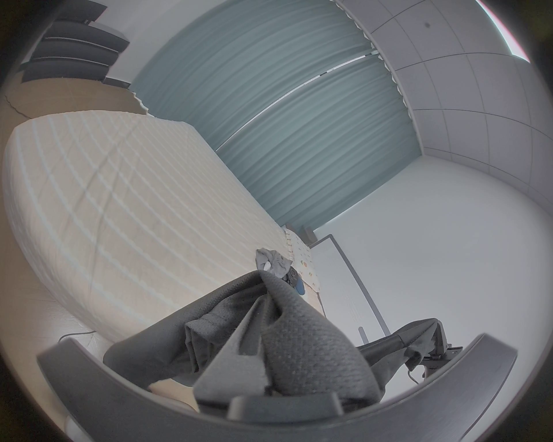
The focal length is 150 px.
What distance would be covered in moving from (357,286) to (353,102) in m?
2.054

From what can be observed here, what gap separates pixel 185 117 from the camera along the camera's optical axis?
4.490 ft

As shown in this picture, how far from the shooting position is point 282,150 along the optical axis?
65.15 inches

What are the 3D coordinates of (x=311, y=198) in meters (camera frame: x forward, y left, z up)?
(1.976, -0.480, 0.293)

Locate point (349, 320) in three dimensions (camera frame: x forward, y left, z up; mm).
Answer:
(994, -599, -812)

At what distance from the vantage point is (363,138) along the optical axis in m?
1.603

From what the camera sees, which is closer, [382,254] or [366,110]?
[382,254]

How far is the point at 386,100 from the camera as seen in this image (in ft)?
4.404

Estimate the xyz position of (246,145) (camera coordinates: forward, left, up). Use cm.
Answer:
(160.3, 34.1, 86.8)

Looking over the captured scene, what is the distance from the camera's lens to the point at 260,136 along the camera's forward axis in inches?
61.58

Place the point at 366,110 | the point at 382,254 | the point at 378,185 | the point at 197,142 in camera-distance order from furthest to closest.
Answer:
1. the point at 378,185
2. the point at 366,110
3. the point at 382,254
4. the point at 197,142

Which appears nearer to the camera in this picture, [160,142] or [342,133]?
[160,142]

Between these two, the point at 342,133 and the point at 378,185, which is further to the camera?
the point at 378,185

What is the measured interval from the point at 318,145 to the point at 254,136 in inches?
29.99

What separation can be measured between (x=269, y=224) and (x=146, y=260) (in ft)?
3.946

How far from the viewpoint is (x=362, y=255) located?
138.4 centimetres

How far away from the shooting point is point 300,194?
1936mm

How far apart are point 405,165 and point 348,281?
6.643 ft

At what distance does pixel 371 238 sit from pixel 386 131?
58.75 inches

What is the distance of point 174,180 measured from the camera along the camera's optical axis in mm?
605

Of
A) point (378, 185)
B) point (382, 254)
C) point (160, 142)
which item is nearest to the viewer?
point (160, 142)

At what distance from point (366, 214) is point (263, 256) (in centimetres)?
154.2

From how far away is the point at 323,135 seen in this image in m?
1.584
